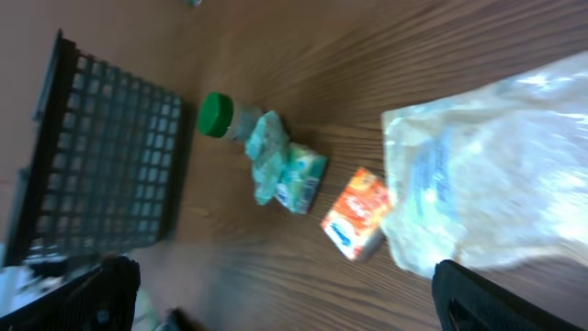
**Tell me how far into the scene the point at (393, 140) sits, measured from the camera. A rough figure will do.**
11in

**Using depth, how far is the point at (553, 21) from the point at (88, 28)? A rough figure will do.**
41in

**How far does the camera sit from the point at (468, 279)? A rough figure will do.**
3in

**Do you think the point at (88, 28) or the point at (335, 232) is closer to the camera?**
the point at (335, 232)

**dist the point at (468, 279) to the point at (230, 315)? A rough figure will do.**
17in

